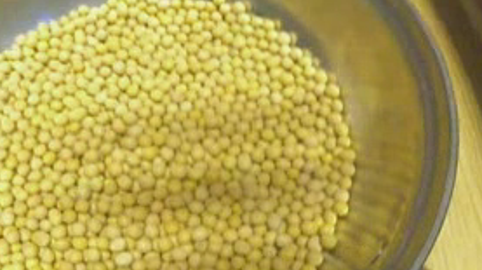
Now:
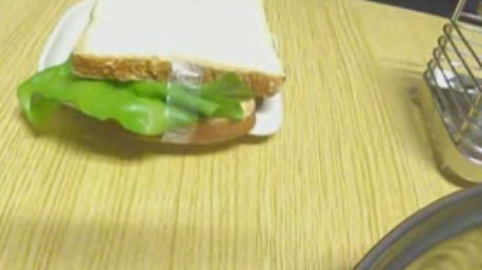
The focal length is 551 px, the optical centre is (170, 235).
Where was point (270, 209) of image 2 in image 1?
out of view
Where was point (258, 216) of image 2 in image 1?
out of view
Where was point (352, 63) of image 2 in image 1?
out of view
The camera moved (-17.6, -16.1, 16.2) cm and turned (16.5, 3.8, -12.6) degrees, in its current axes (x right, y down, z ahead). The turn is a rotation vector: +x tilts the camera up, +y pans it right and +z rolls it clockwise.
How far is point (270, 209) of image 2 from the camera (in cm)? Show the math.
Same point in image 1: out of view, so can't triangulate
Estimated depth ≈ 24.0 cm
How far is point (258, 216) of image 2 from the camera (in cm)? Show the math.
Same point in image 1: out of view, so can't triangulate
Estimated depth ≈ 23.7 cm
